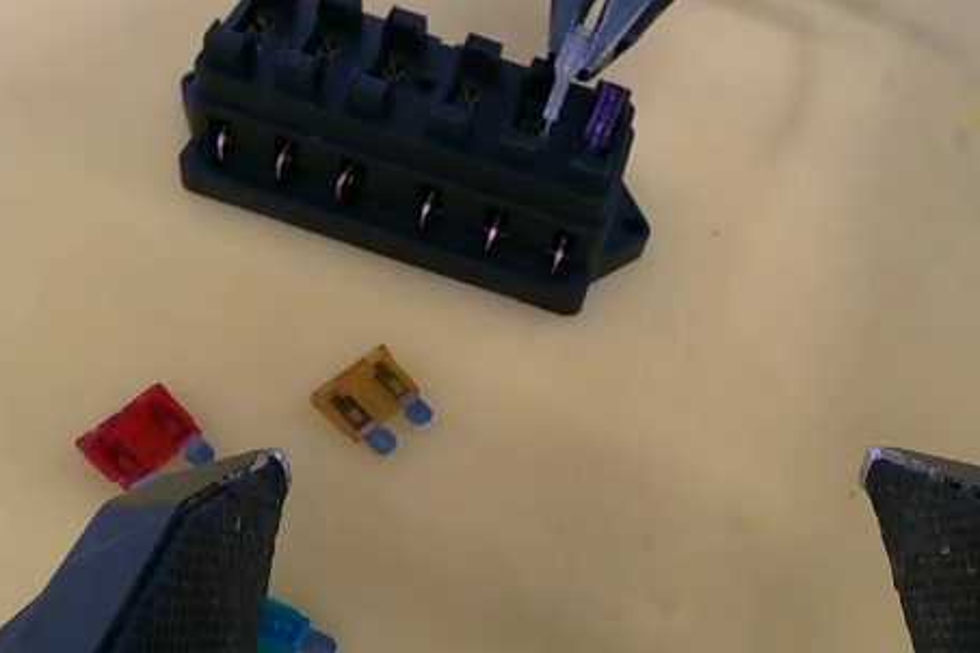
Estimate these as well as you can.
Operator: Determine whether the box is wider than 10 cm. Write 1 for yes and 0 for no.
Robot: 0
Operator: Longest visible extent of the box?
Robot: 10.2 cm
Operator: Can you tell how far the seated purple fuse is from the camera?
Robot: 17.3 cm
